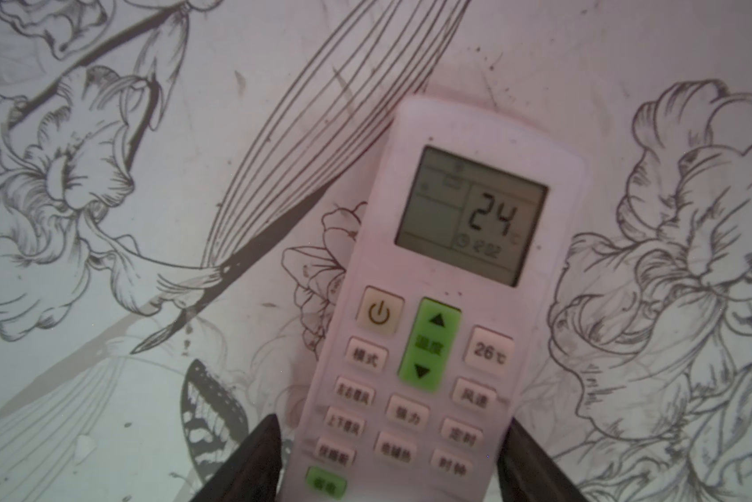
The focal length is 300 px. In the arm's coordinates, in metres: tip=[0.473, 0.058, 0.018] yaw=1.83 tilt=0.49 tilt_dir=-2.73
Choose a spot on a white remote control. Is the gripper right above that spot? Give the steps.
White remote control: at (436, 328)
Where the gripper would land: (383, 431)
Error right in the image ≈ 0.016 m
Error up in the image ≈ 0.034 m
Image right, in the arm's axes = (cos(yaw), sin(yaw)) = (cos(1.83), sin(1.83)) = (-0.256, 0.967)
Image up, in the arm's axes = (-sin(yaw), cos(yaw)) = (-0.967, -0.256)
Move = error right · image right + error up · image up = 0.016 · (-0.256, 0.967) + 0.034 · (-0.967, -0.256) = (-0.037, 0.007) m
Target = tip + move = (0.473, 0.058) + (-0.037, 0.007) = (0.436, 0.065) m
Length of the move = √((-0.037)² + 0.007²) = 0.038 m
Lined up (within 0.02 m)? 0.038 ≥ 0.02, so no
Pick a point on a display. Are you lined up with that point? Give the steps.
Display: at (472, 214)
Where the gripper would land: (383, 431)
Error right in the image ≈ 0.025 m
Error up in the image ≈ 0.062 m
Image right, in the arm's axes = (cos(yaw), sin(yaw)) = (cos(1.83), sin(1.83)) = (-0.256, 0.967)
Image up, in the arm's axes = (-sin(yaw), cos(yaw)) = (-0.967, -0.256)
Move = error right · image right + error up · image up = 0.025 · (-0.256, 0.967) + 0.062 · (-0.967, -0.256) = (-0.066, 0.008) m
Target = tip + move = (0.473, 0.058) + (-0.066, 0.008) = (0.407, 0.066) m
Length of the move = √((-0.066)² + 0.008²) = 0.066 m
Lined up (within 0.02 m)? 0.066 ≥ 0.02, so no
